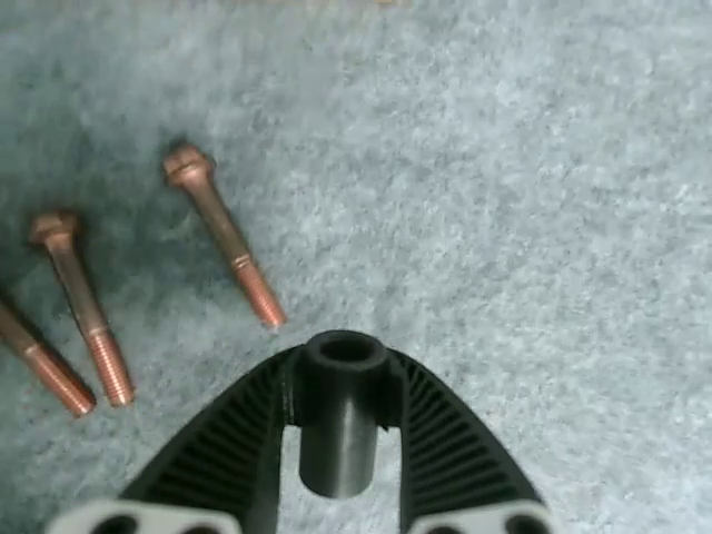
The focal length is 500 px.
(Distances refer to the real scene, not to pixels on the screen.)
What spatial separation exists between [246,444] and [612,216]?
0.175 metres

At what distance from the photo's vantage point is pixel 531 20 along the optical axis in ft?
0.676

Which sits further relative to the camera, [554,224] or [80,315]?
[554,224]

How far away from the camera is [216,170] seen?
0.618 ft

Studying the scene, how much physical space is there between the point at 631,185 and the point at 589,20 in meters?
0.071

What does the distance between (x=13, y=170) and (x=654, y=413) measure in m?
0.260

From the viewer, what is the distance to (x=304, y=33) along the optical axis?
7.68 inches

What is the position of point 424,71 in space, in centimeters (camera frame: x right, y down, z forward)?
(2.2, -7.7, 19.9)

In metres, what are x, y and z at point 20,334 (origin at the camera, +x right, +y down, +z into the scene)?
(-0.120, 0.023, 0.172)

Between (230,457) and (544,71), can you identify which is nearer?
(230,457)

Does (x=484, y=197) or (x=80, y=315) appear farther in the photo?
(x=484, y=197)

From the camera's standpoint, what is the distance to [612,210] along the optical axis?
205 millimetres

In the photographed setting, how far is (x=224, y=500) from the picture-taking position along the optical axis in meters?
0.078

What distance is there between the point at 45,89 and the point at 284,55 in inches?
3.48

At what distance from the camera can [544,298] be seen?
7.85 inches

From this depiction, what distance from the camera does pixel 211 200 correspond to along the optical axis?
0.183m

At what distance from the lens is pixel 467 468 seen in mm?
87

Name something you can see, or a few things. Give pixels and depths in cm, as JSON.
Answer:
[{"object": "black sleeve", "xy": [338, 434], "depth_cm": 11.4}]
